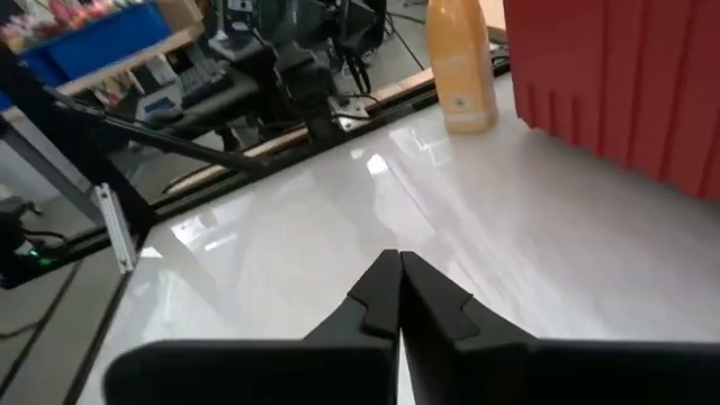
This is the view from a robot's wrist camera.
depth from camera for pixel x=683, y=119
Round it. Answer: ~11 in
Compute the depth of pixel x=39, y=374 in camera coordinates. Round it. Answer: ~19 in
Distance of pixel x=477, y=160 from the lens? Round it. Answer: ~20 in
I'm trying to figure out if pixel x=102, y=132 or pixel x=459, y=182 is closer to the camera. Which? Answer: Pixel x=459, y=182
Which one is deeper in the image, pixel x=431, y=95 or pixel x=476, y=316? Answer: Pixel x=431, y=95
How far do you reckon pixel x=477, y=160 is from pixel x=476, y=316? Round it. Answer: ~19 in
